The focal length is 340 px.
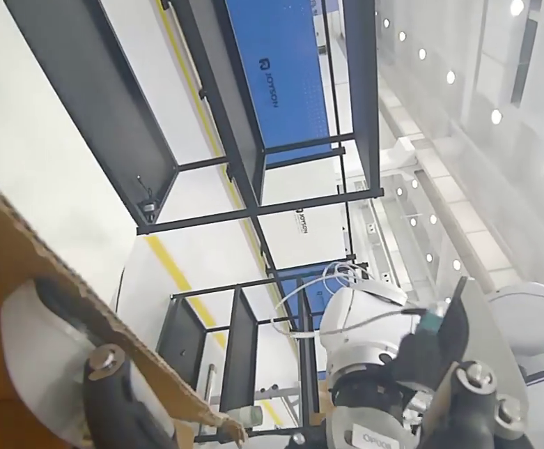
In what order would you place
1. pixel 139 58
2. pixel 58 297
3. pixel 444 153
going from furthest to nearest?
pixel 444 153 → pixel 139 58 → pixel 58 297

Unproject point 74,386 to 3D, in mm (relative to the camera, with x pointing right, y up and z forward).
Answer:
(-50, -40, 81)

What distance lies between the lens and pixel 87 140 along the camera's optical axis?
2.800 ft

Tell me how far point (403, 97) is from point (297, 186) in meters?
4.478

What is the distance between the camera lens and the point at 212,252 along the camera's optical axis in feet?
8.957

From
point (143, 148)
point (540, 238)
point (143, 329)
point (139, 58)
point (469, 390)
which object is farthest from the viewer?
point (540, 238)

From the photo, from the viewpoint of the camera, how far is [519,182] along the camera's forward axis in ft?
16.639

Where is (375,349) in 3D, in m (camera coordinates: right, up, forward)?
(0.091, -0.109, 0.277)

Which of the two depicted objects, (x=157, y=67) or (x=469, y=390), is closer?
(x=469, y=390)

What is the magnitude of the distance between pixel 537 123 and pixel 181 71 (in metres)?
5.079

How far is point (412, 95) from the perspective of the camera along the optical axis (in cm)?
646.0

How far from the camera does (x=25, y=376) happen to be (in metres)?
0.077

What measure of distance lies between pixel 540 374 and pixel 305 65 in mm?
2747

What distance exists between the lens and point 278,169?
3231 millimetres

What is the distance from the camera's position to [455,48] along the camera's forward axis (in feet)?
18.554

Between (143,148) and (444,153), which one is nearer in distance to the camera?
(143,148)

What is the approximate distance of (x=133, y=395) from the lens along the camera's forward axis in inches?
2.87

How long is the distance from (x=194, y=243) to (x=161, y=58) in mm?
1325

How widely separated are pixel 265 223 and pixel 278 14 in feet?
6.032

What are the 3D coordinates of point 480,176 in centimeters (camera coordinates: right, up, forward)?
(344.5, 80.5, 535.0)

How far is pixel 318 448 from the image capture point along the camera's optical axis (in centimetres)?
20.2

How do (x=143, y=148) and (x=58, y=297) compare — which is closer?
(x=58, y=297)

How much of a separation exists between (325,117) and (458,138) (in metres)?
3.932
